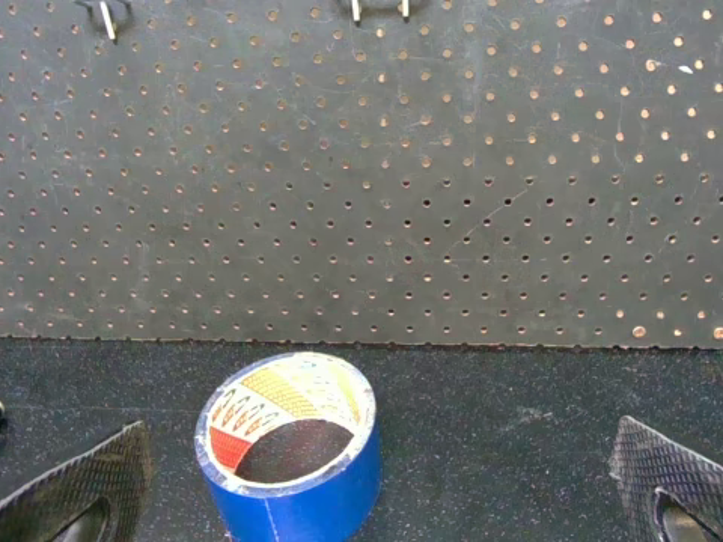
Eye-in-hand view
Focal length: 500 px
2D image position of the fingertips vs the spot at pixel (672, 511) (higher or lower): higher
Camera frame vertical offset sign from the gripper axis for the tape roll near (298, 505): down
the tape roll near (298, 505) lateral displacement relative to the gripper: 1.5 inches left
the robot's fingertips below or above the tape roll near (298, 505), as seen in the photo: above
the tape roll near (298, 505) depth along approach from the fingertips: 2.5 inches
